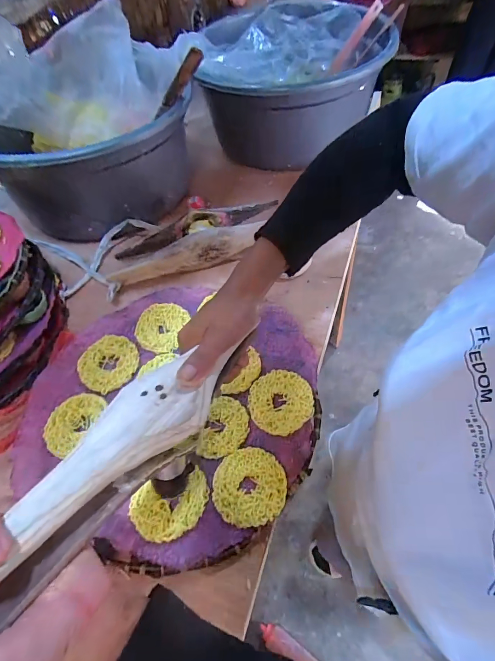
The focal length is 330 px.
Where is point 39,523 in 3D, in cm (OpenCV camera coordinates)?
(-11.2, 10.5, 18.2)

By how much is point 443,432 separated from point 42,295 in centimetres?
53.2

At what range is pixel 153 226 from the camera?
2.058 ft

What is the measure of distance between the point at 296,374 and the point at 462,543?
0.242 m

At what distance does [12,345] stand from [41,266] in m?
0.134

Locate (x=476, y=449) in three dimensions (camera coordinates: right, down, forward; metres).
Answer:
(0.162, 0.084, 0.223)

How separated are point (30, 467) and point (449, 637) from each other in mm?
424

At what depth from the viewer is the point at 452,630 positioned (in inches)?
7.36

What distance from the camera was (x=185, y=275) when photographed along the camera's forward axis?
0.570 m

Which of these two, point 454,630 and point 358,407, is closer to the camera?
point 454,630

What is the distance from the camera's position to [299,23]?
0.717m

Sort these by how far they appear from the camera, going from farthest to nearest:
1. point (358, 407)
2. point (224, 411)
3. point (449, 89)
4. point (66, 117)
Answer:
1. point (358, 407)
2. point (66, 117)
3. point (224, 411)
4. point (449, 89)

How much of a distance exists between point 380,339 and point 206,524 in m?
1.335

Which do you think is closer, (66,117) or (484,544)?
(484,544)

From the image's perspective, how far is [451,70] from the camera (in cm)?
201.0

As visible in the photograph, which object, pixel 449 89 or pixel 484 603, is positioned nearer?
pixel 484 603

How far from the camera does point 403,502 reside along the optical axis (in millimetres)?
259

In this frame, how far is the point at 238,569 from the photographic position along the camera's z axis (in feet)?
1.047

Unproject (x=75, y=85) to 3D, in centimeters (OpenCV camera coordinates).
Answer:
(-35.4, -50.3, 72.9)

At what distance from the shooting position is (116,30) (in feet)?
2.036

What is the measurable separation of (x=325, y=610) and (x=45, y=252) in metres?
1.227

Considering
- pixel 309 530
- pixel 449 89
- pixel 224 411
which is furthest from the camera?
pixel 309 530

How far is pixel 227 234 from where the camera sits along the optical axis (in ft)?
1.753
